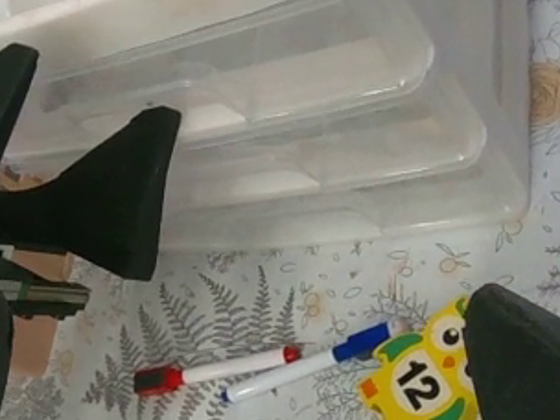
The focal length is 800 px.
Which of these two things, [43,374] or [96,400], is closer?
[96,400]

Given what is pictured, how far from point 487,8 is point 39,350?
0.352m

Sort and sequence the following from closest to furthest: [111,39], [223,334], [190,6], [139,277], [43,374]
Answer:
1. [190,6]
2. [111,39]
3. [139,277]
4. [223,334]
5. [43,374]

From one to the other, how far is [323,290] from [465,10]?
0.576ft

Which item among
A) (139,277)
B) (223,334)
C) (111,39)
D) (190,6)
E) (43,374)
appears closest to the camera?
(190,6)

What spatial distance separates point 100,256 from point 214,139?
0.074 m

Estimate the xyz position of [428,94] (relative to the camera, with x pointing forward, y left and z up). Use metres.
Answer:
(0.308, -0.056, 0.044)

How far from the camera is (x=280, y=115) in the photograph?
1.056ft

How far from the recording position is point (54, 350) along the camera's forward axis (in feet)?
1.737

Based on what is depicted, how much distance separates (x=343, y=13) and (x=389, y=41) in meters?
0.026

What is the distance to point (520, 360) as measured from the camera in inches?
4.82

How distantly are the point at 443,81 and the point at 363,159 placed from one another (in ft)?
0.204

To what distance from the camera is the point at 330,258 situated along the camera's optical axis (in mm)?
449

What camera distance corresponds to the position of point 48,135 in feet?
1.201

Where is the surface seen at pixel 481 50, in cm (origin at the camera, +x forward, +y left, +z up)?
(34.9, -8.7, 6.9)

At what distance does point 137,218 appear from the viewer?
34.6 cm

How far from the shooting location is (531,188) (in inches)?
16.02

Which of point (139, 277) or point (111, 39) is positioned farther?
point (139, 277)

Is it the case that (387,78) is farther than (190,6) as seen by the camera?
Yes

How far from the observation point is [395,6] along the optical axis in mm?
273

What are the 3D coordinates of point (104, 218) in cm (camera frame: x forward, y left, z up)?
(35.5, 7.9, -0.4)

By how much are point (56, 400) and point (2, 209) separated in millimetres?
179

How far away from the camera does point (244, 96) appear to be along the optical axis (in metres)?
0.318
